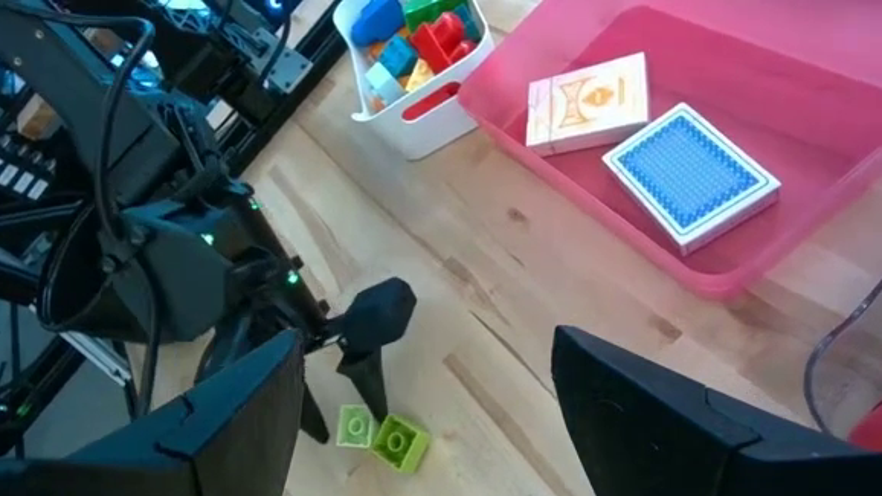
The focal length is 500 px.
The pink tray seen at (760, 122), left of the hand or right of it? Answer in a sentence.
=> Compared with the jaws, the pink tray seen at (760, 122) is off to the right.
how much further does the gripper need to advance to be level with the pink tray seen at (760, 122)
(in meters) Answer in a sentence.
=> Only counting the approach direction, the pink tray seen at (760, 122) is forward of the fingertip plane by 0.256 meters.
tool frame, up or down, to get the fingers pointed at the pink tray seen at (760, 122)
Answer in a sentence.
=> In the gripper's frame, pointing straight at the pink tray seen at (760, 122) requires the gripper to move up.
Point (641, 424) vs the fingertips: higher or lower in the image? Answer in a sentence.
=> In the image, point (641, 424) appears lower than the fingertips.
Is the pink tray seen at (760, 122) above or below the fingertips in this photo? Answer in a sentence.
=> The pink tray seen at (760, 122) appears above the fingertips in the photo.
